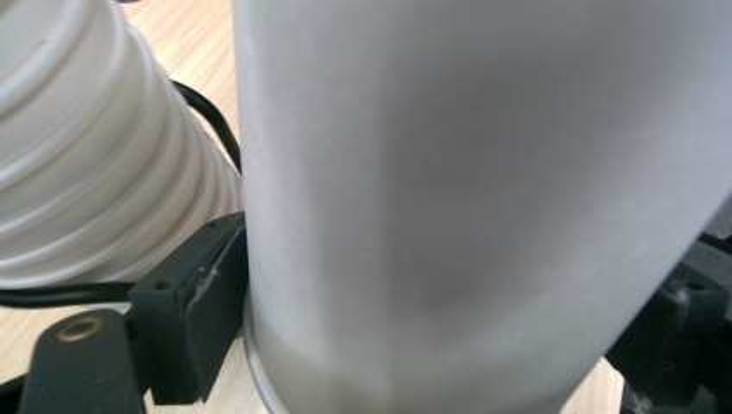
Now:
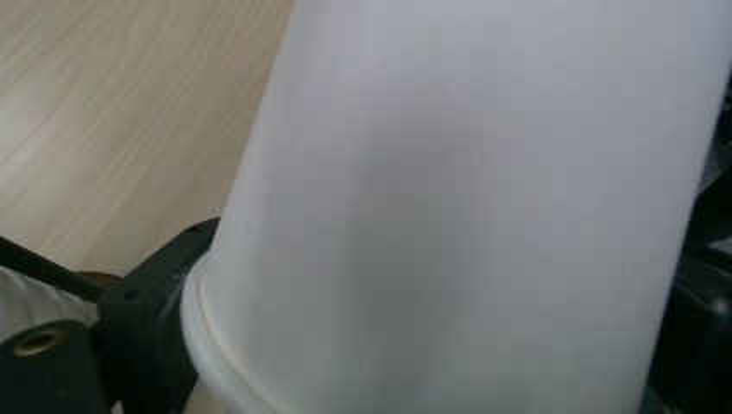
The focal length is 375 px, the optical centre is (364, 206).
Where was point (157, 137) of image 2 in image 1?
hidden
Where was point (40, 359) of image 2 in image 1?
on the gripper
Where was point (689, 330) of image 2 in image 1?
on the gripper
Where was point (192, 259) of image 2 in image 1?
on the gripper
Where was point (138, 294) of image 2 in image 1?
on the gripper
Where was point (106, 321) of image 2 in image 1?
on the gripper
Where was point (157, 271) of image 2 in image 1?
on the gripper
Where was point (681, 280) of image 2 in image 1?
on the gripper
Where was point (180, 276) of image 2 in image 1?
on the gripper
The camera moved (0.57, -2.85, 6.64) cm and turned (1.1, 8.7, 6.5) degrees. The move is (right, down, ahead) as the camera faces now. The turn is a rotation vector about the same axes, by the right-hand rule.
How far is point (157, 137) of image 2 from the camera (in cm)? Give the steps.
Match in image 1: hidden, so can't triangulate
Depth by eye ≈ 23.6 cm
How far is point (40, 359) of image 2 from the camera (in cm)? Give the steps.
Match in image 1: it moves with the camera, so can't triangulate
Depth by eye ≈ 5.3 cm
